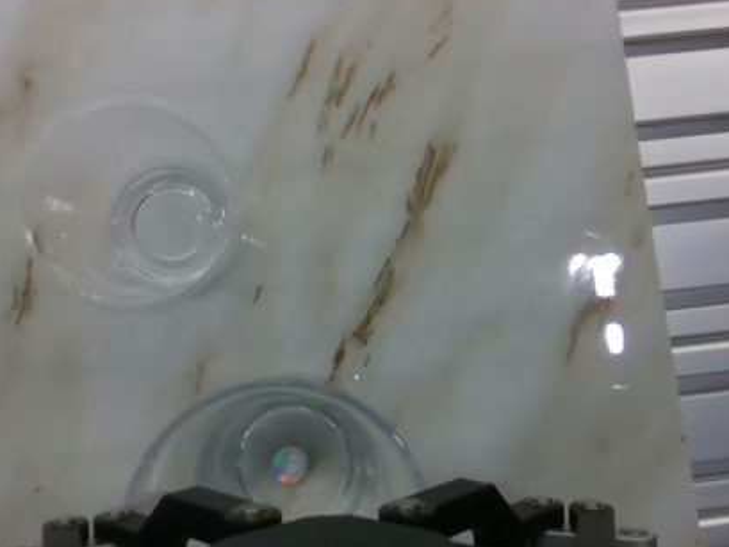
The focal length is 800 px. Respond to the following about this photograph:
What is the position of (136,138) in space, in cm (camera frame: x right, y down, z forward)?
(-10.7, -6.4, 37.5)

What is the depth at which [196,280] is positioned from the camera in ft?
1.22

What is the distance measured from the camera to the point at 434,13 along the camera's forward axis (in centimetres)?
37.9

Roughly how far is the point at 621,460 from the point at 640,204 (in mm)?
117

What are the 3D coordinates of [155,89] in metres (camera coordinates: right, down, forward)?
(-0.098, -0.086, 0.377)

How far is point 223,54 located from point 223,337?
0.13m

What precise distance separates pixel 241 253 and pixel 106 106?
0.311ft

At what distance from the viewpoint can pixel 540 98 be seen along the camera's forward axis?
0.38 m

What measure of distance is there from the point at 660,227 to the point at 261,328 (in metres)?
0.19

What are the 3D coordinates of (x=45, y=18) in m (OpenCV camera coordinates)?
(-0.151, -0.121, 0.378)

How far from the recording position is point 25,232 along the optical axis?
37.4 centimetres

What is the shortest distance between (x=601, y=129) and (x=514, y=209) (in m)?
0.06

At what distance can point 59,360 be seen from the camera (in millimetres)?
371

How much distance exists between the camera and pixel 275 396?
37.0 cm

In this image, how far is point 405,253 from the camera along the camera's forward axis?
37.4cm

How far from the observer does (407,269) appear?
0.37 metres

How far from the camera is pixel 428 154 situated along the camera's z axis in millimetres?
376

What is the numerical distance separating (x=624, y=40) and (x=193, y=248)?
223 mm
